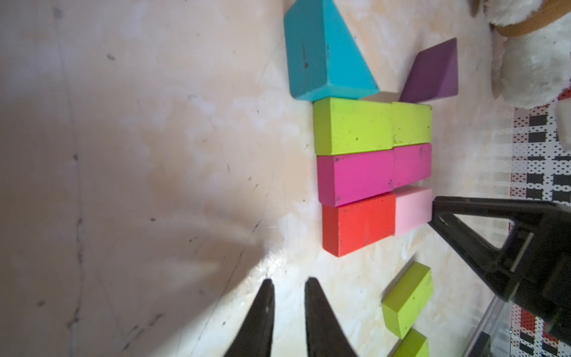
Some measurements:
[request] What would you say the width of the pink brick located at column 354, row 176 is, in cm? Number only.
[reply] 2.7
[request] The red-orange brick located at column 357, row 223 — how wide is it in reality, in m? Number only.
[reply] 0.030
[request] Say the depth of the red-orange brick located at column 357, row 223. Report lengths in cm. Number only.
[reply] 12.8
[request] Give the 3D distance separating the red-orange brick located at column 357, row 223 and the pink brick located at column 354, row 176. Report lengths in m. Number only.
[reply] 0.029
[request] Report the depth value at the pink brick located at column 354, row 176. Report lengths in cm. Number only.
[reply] 12.2
